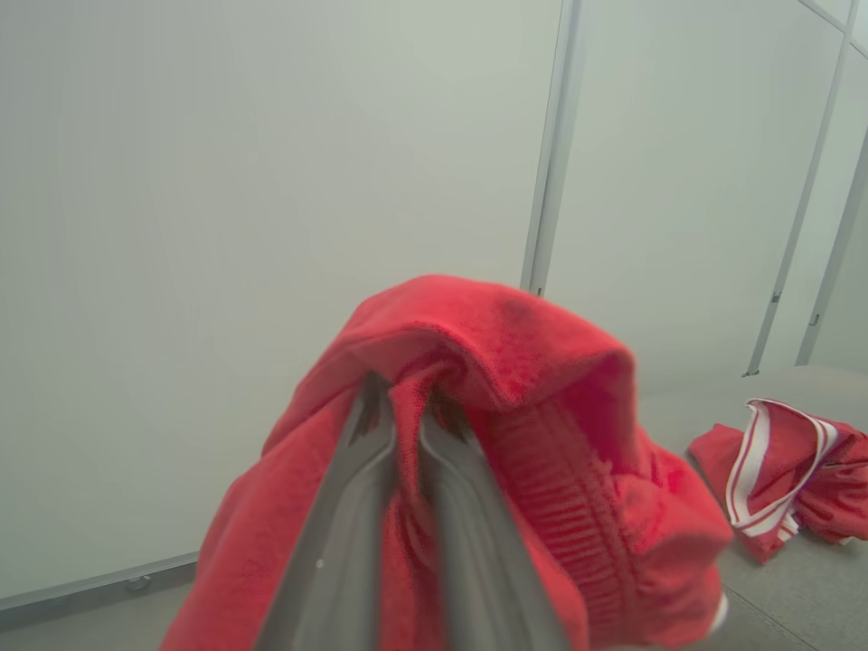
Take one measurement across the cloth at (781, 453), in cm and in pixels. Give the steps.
Actual span: about 13.0 cm
Opposite edges: (770, 401), (799, 529)
Span in the image = sqrt((799 - 770)^2 + (529 - 401)^2) = 131 px
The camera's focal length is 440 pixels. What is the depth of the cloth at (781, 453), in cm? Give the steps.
Distance = focal length * actual span / span in the image = 440 * 13.0 / 131 = 43.7 cm
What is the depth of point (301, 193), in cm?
62.7
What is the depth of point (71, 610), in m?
0.667
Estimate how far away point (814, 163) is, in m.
1.237
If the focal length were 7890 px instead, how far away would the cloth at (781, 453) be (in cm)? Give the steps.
Distance = focal length * actual span / span in the image = 7890 * 13.0 / 131 = 783.0 cm
